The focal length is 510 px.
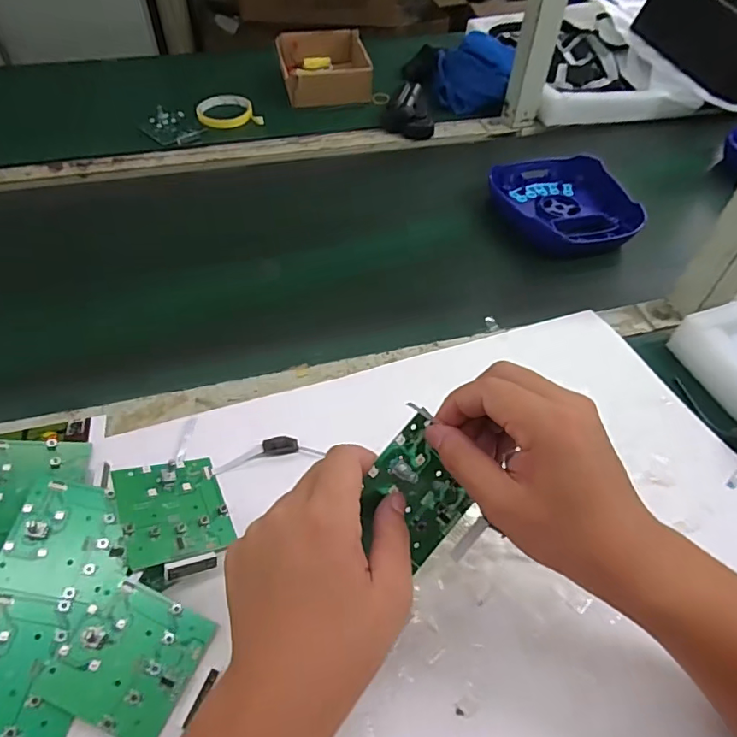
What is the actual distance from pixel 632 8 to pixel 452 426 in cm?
102.5

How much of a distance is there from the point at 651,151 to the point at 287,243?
609 mm

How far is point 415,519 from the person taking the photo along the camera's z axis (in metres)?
0.33

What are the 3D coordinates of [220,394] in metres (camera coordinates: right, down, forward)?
(-0.136, 0.024, 0.469)

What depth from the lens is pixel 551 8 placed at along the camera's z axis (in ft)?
2.24

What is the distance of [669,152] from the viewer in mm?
794

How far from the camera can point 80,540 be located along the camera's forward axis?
354 mm

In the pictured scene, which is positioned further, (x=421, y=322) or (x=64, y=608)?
(x=421, y=322)

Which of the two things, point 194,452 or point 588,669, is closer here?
point 588,669

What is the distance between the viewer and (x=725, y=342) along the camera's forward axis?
1.545 ft

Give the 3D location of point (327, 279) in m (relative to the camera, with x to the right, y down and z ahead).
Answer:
(-0.074, -0.160, 0.916)

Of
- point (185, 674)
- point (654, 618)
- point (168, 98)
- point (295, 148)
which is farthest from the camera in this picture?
point (168, 98)

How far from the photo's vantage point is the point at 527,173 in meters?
0.70

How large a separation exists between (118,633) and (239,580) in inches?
5.09

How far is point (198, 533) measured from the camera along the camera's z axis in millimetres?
371

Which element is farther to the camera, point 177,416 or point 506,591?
point 177,416

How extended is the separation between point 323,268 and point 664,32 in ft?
2.27

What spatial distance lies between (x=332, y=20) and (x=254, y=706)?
2.05 m

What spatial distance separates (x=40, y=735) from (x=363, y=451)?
0.25 m

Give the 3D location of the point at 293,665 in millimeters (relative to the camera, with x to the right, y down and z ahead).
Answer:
(-34, 134, 230)

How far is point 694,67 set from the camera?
0.83m

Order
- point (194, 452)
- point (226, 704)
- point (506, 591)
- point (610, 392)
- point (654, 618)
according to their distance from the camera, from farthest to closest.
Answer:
point (610, 392) → point (194, 452) → point (506, 591) → point (654, 618) → point (226, 704)

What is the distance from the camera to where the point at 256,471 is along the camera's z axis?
41.3 centimetres
